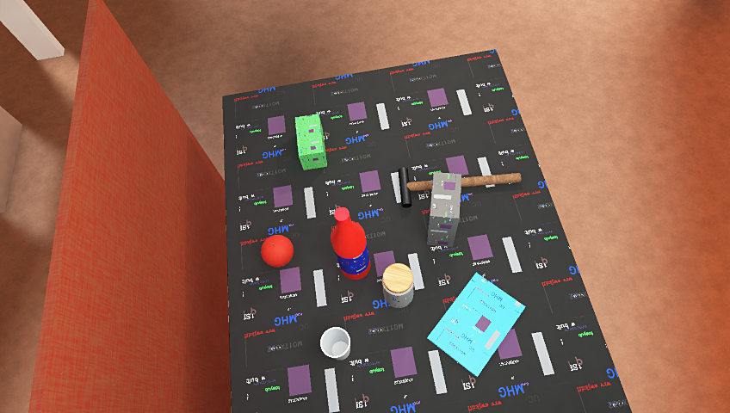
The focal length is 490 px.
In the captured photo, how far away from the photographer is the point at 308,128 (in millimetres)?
1339

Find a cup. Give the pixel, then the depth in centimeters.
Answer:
(336, 343), 114.5 centimeters

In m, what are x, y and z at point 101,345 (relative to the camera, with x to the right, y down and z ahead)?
(-0.499, 0.263, 0.922)

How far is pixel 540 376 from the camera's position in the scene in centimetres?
108.4

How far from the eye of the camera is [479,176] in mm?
1293

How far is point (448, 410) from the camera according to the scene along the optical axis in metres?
1.07

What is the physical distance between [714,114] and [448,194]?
1.93 metres

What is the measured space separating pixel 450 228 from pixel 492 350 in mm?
292

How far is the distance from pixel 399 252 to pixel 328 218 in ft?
0.69

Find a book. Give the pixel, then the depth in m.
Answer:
(476, 323), 1.136 m

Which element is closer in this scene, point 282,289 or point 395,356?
point 395,356

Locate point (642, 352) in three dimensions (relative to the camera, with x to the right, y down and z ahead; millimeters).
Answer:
(1060, 557, 1863)

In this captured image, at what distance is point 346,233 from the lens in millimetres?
1012

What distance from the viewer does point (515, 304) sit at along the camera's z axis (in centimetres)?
115.0

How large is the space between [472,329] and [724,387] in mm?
1311

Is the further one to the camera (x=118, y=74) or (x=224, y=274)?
(x=224, y=274)

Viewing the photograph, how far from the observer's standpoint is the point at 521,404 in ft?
3.48

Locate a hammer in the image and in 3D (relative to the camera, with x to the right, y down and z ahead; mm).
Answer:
(466, 182), at (267, -62, 1288)

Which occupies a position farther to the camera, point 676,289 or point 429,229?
point 676,289

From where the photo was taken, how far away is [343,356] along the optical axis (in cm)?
107.8

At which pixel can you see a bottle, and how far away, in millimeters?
[349,245], 1036 millimeters
